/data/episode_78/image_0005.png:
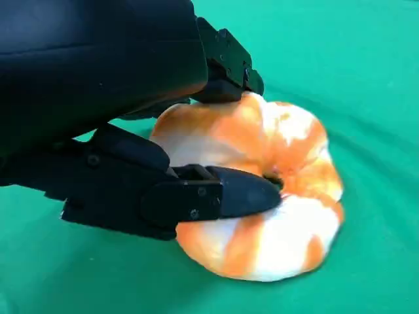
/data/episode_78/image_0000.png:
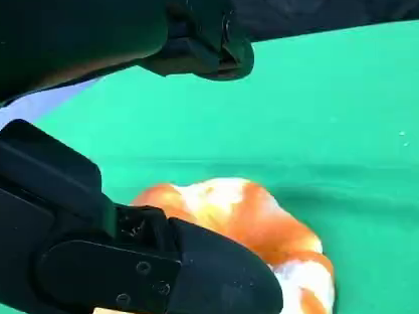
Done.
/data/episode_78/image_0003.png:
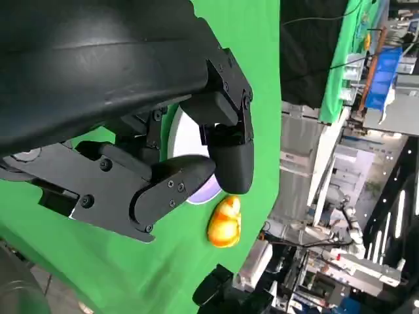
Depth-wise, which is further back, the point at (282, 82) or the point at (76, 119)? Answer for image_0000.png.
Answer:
The point at (76, 119).
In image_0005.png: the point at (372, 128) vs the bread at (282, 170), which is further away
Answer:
The point at (372, 128).
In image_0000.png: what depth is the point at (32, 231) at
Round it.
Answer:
8cm.
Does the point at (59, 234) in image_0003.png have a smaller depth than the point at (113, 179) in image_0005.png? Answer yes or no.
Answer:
No.
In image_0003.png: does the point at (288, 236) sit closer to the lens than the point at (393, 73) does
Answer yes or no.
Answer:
No.
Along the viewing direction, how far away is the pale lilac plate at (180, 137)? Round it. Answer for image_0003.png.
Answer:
33cm.
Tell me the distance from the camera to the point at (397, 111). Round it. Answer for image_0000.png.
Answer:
28cm.
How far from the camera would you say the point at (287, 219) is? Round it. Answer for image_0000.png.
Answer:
18cm.
